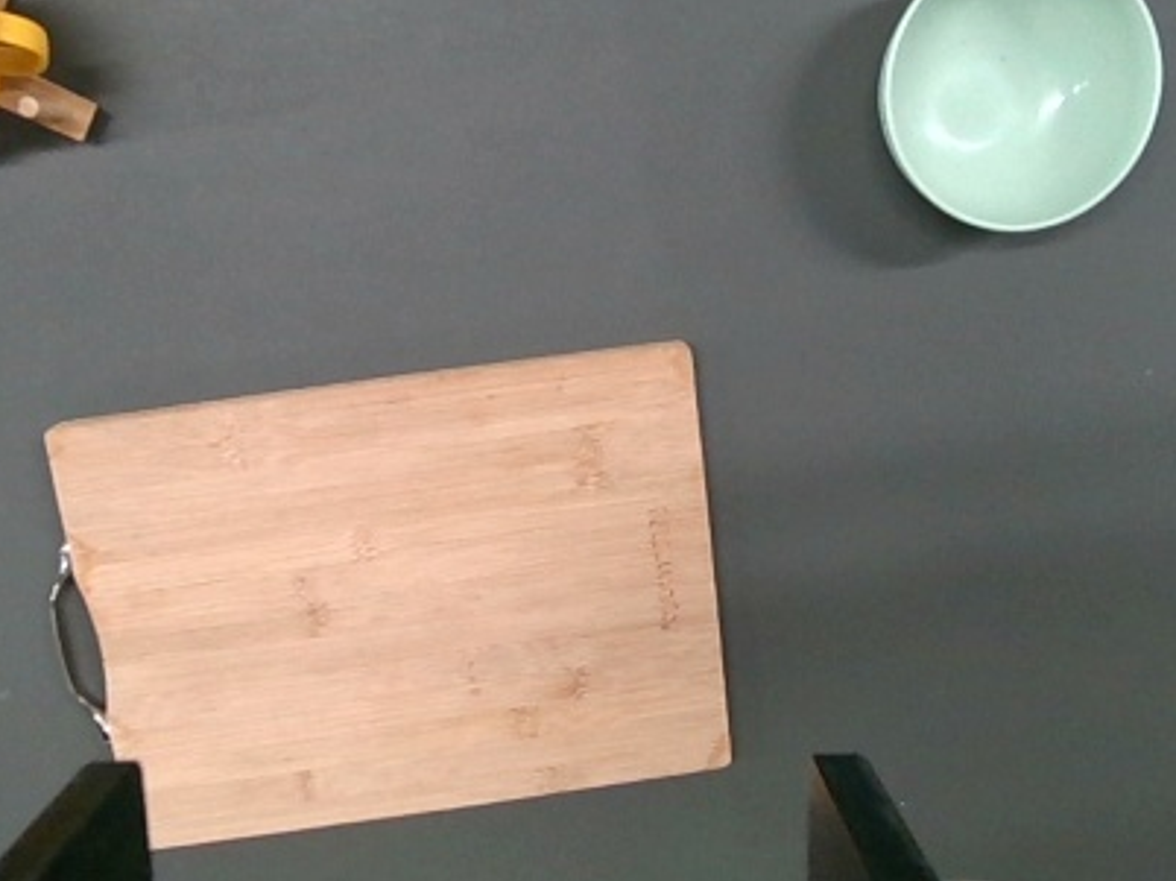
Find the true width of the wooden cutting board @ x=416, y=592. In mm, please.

About 325 mm.

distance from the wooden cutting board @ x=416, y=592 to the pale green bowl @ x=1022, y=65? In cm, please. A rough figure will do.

About 41 cm.

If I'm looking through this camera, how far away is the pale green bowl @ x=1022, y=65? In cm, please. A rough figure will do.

About 57 cm.

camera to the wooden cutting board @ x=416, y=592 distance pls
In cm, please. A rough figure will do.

About 60 cm.

